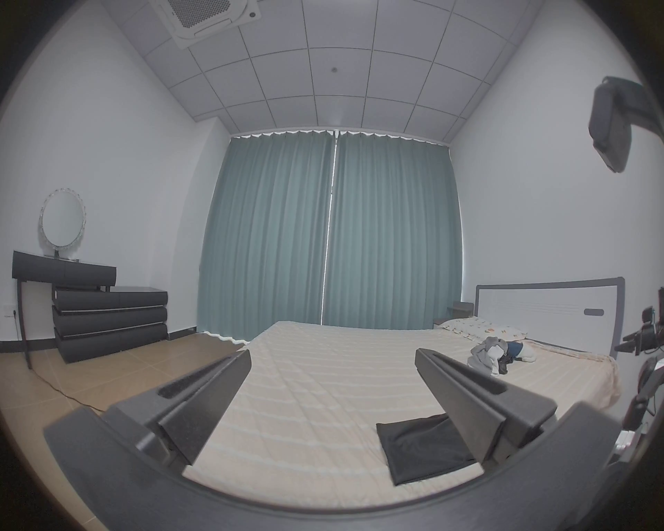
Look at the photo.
Query: Find the distance between the spot at column 248, row 287 and the camera. (Unit: feet)
Result: 7 feet
Query: how far apart the spot at column 383, row 195 and the spot at column 259, row 288
(Unit: feet)
Result: 6 feet
Query: Checking: how far is the spot at column 298, row 268 from the spot at column 489, row 188 in feet?
Result: 7 feet
Query: How far is the spot at column 248, row 287 to the spot at column 268, row 244 in feet?
Result: 2 feet
Query: Which is closer to where the photo was taken from, the spot at column 242, row 133 or the spot at column 489, row 188?
Result: the spot at column 489, row 188
Query: What is the distance between the camera and the spot at column 259, row 288 in feet?
Result: 7 feet
